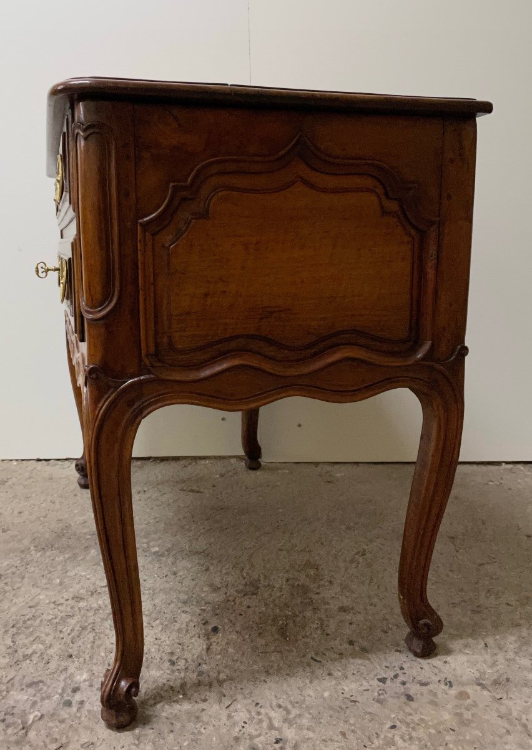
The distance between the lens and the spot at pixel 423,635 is 126.5 cm.
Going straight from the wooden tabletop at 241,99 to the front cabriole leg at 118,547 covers 59.7 cm.
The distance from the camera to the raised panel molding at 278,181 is 109.5 cm.
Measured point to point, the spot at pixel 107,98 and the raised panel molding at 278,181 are 23.2 cm apart.
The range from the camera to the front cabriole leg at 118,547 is 114.7 cm.
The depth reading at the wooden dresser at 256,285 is 111.4 cm.
